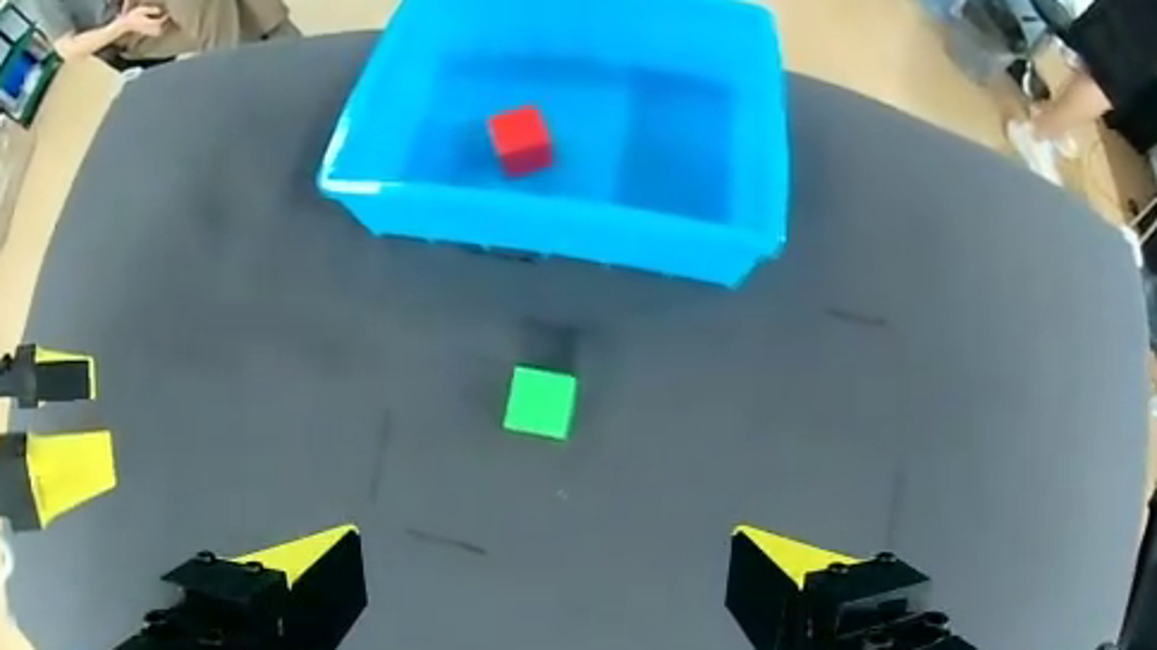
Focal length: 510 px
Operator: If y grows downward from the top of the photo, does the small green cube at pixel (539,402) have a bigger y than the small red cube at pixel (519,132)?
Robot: yes
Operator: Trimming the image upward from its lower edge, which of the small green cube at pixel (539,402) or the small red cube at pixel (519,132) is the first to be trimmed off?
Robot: the small green cube
